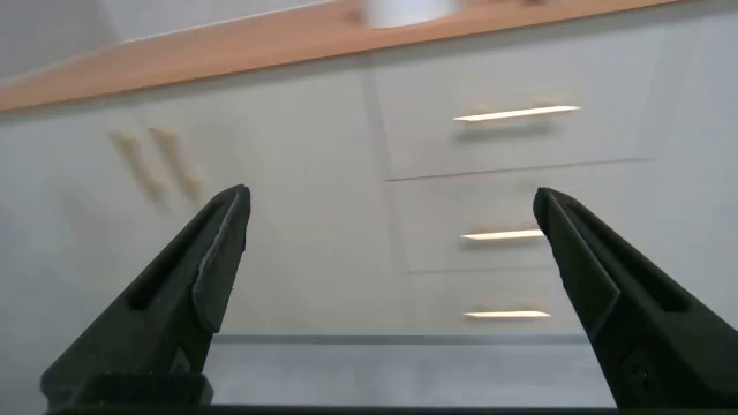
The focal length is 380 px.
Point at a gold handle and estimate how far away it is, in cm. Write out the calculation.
Position in the image: (127, 143)
Edge pixels: (118, 130), (160, 198)
Size in the image = sqrt((160 - 118)^2 + (198 - 130)^2) = 80 px
Actual size: about 14.6 cm
Depth = focal length * actual size / size in the image = 380 * 14.6 / 80 = 69.3 cm
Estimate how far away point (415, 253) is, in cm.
74.9
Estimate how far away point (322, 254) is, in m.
0.782
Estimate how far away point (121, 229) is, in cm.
81.4
